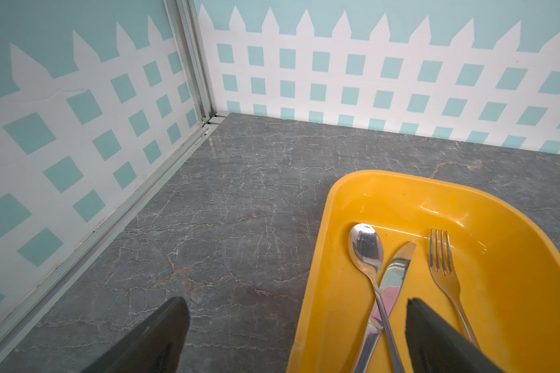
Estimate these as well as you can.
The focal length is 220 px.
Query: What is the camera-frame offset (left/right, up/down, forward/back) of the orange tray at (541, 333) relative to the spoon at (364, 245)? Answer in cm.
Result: 10.1 centimetres right, 4.1 centimetres down, 5.8 centimetres back.
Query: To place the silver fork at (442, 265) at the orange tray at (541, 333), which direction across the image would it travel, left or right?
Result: Right.
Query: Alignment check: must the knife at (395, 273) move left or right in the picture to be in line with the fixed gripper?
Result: Left.
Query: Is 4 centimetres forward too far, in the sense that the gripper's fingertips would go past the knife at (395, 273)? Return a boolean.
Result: False
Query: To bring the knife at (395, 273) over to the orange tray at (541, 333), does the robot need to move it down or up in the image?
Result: Down.
